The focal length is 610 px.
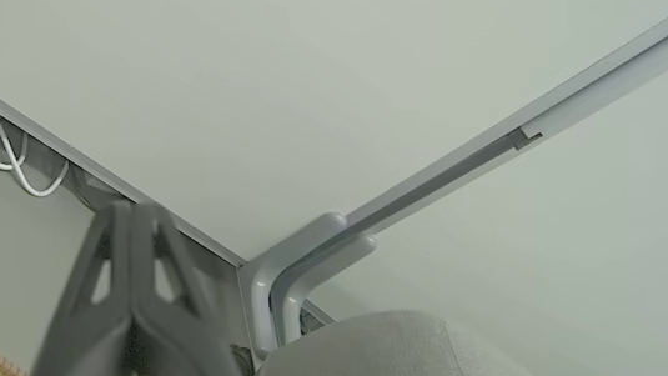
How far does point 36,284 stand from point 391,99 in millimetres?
488

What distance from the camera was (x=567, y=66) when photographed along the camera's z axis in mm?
823

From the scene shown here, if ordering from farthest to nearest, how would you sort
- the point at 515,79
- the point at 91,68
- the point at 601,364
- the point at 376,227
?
the point at 601,364 → the point at 376,227 → the point at 515,79 → the point at 91,68

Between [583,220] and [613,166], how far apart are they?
0.106 m

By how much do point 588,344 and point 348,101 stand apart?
777 mm

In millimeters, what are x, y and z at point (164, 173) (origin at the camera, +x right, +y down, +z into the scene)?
(-224, -20, 805)

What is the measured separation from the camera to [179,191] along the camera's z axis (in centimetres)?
83.3

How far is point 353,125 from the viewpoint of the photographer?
32.10 inches

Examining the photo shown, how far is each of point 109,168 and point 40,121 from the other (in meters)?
0.115

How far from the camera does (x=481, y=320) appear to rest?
1.186 m

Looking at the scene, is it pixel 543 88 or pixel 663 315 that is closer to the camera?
pixel 543 88

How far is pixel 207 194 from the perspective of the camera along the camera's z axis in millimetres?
848

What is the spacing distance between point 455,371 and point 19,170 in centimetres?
56.3

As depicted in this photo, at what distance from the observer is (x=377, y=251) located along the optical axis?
1013 mm

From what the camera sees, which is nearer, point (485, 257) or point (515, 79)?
point (515, 79)

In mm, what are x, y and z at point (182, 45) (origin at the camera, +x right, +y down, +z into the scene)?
(-167, -163, 678)

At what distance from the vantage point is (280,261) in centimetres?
96.9

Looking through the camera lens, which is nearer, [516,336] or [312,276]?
[312,276]

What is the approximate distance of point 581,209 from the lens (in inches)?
40.08

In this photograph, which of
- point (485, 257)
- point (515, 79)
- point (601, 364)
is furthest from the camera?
point (601, 364)

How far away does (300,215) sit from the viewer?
91.4 centimetres

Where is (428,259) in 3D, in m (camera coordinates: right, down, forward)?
(0.142, 0.112, 1.045)

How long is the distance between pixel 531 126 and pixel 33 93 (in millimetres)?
636
